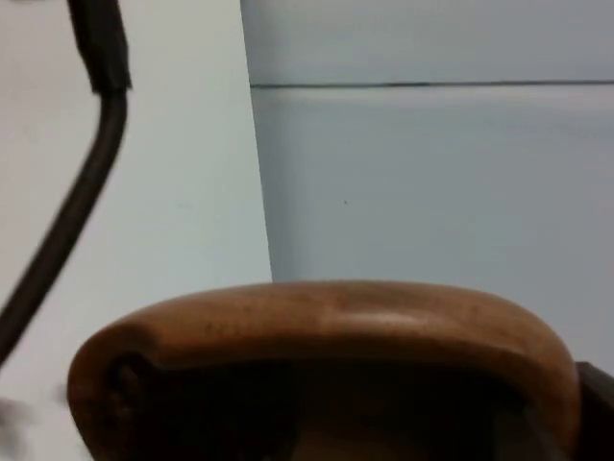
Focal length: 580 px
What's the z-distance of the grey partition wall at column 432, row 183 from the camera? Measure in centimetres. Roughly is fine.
It's roughly 50 cm from the lens.
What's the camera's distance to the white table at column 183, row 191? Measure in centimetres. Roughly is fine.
I'd estimate 49 cm.
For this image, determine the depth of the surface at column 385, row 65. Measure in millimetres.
It's 490 mm away.
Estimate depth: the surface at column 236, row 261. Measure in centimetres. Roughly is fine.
Depth: 56 cm.
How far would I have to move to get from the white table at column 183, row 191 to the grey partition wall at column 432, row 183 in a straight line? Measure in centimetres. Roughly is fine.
It's about 21 cm.
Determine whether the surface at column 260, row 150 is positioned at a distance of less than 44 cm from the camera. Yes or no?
No
